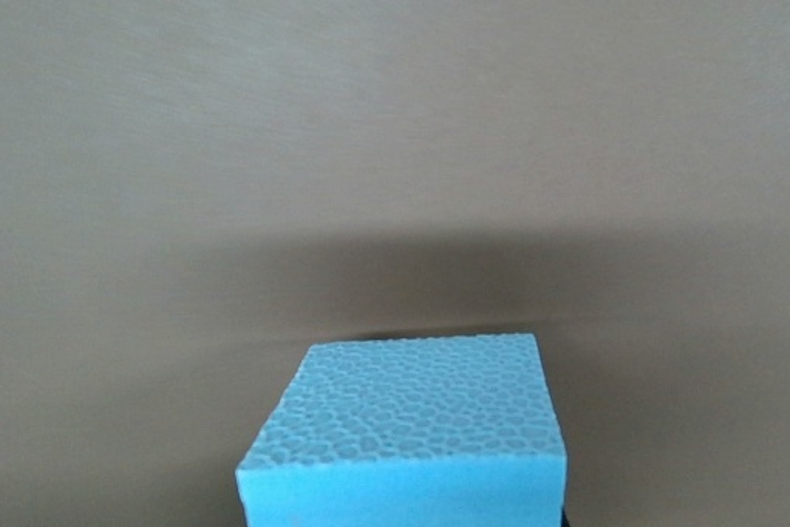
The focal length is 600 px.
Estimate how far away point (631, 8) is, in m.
0.176
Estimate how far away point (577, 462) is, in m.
0.208
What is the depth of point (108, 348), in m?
0.177
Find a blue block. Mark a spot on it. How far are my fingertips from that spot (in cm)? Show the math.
Where the fingertips would meet: at (426, 505), depth ~ 16.4 cm
Blue block: at (402, 476), depth ~ 10.5 cm
Forward = object depth - fingertip depth = 10.5 - 16.4 = -5.9 cm
Right of the fingertips ~ 0.0 cm
Down from the fingertips ~ -2.7 cm
Straight-line distance = sqrt(forward**2 + right**2 + down**2) = sqrt((-5.9)**2 + 0.0**2 + (-2.7)**2) = 6.5 cm
